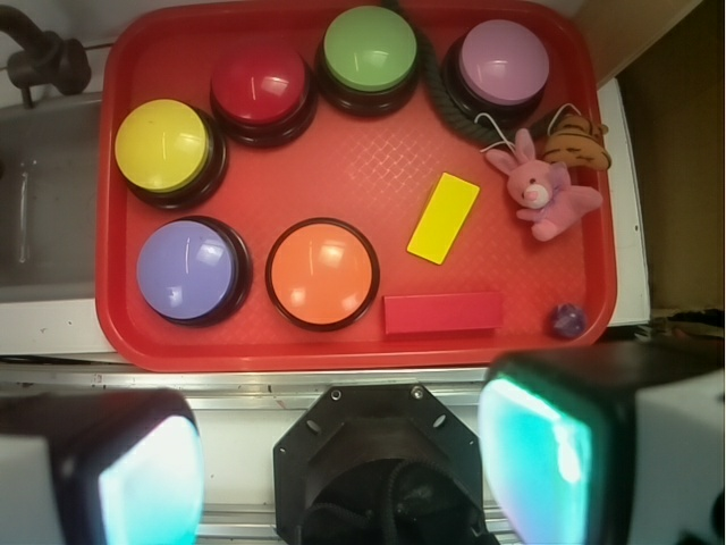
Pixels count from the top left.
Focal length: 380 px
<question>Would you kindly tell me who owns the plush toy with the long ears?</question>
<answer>Sorry, I can't tell from the photo.</answer>
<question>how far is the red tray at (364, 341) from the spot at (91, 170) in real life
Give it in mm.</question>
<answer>266 millimeters.</answer>
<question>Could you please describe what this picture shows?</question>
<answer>A red tray seen from above holds several colourful round buttons, rectangular blocks, small plush toys, a dark rope and a small purple object, with parts of a gripper in the foreground.</answer>
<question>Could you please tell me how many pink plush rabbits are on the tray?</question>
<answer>There is one pink plush rabbit on the tray.</answer>
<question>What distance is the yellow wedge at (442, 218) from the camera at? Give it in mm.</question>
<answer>284 millimeters.</answer>
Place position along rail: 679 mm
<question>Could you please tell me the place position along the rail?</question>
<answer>It is 679 mm.</answer>
